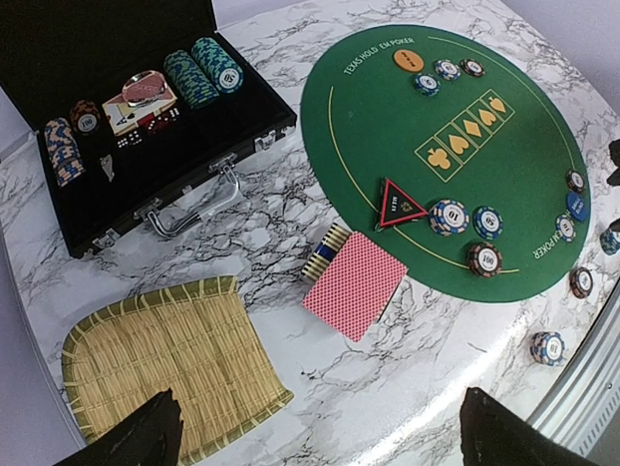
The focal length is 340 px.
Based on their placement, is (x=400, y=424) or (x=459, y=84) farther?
(x=459, y=84)

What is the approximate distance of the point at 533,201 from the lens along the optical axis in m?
0.398

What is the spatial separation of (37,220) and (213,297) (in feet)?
0.903

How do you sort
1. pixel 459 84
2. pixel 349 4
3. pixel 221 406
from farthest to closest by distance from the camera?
pixel 349 4 > pixel 459 84 > pixel 221 406

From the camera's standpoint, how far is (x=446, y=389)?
12.19 inches

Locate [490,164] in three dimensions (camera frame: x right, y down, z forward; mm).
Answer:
(248, -96, 411)

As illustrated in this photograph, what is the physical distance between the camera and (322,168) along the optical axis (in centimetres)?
38.5

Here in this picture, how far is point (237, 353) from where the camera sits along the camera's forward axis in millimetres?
289

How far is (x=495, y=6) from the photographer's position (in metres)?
0.596

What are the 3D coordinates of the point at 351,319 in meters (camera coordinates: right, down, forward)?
(0.037, 0.078, 0.295)

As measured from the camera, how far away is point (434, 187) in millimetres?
389

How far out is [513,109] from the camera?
0.458 meters

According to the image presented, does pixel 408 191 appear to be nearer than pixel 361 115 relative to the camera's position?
Yes

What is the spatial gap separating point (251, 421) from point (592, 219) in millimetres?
554

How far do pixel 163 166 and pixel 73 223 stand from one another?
0.406ft

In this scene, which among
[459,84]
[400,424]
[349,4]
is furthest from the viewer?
[349,4]

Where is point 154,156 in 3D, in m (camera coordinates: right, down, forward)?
(-0.182, -0.090, 0.357)

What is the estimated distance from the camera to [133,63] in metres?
0.373

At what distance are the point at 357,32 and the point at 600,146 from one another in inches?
20.08

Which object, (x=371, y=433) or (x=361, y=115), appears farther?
(x=361, y=115)

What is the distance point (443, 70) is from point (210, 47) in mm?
345

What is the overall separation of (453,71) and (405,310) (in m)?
0.380

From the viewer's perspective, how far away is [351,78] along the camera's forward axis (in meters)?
0.439
